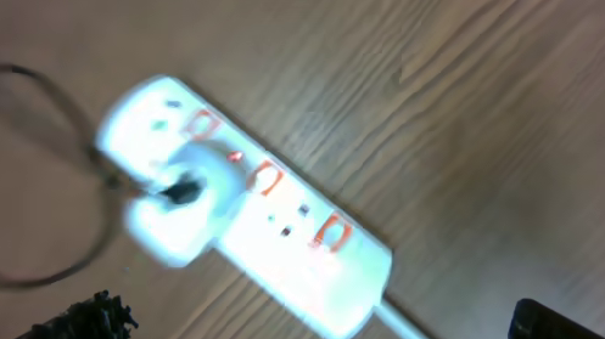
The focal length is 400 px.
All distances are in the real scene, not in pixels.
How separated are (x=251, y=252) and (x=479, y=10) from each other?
212 millimetres

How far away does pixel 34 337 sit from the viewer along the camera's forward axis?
0.233ft

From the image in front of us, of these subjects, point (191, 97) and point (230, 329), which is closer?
point (191, 97)

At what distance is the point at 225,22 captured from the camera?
27.9 centimetres

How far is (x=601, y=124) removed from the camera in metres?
0.236

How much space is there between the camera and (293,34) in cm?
27.0

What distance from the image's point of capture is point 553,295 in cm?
24.4

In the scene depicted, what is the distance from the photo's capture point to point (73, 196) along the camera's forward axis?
11.97 inches

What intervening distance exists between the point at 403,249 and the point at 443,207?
39 mm

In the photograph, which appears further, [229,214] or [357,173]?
[357,173]

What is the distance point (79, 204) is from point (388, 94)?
0.792 feet

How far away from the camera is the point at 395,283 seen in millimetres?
261

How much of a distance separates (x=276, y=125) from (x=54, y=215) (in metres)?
0.187

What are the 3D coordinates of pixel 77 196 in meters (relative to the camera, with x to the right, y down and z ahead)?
(-0.169, 0.020, 0.304)

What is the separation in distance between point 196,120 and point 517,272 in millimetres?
230

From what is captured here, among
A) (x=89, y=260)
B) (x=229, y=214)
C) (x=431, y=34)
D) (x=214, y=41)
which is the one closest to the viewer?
(x=229, y=214)

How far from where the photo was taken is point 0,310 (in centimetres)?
31.9

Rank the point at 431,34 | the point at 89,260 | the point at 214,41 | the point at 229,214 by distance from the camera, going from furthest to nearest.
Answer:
the point at 89,260 > the point at 214,41 > the point at 431,34 > the point at 229,214

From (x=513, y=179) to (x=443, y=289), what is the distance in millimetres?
85

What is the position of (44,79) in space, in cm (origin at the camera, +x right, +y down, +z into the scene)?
(-19.5, -6.8, 30.6)

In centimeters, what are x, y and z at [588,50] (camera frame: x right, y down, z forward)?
(17.8, -7.4, 23.7)

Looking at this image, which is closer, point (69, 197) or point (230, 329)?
point (230, 329)

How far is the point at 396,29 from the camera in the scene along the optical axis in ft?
0.843
